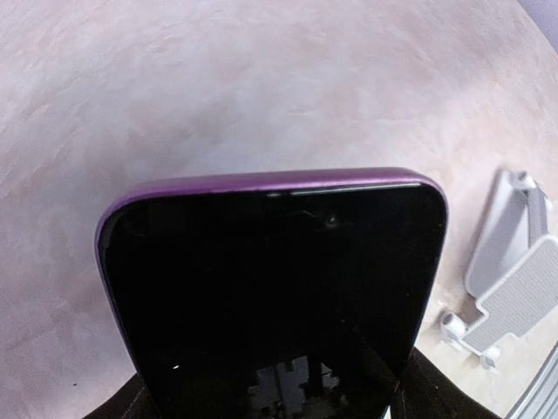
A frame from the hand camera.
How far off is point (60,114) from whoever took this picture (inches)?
6.4 in

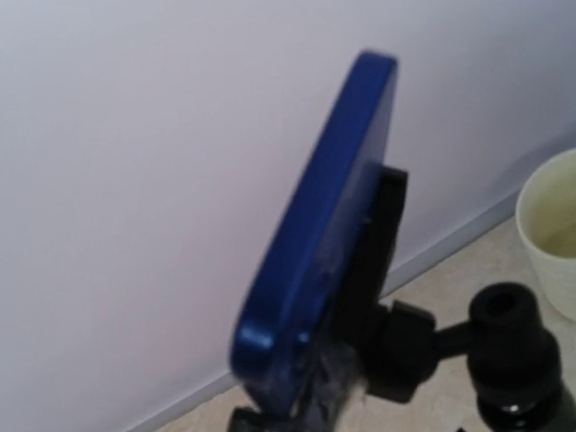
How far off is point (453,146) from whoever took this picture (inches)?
17.9 in

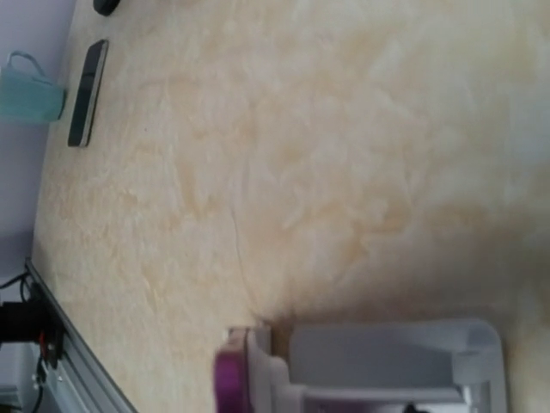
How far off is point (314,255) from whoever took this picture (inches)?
8.9 in

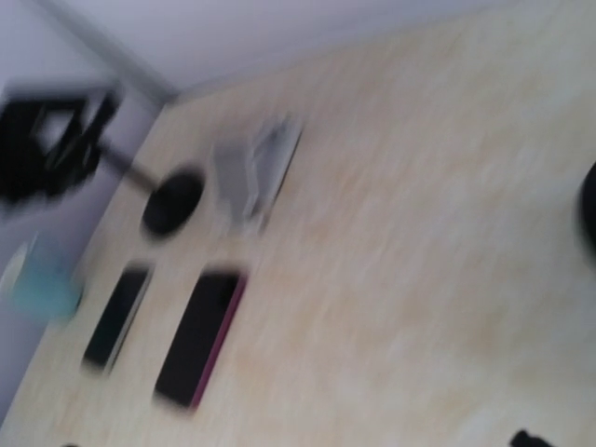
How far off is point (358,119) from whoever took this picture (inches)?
19.5 in

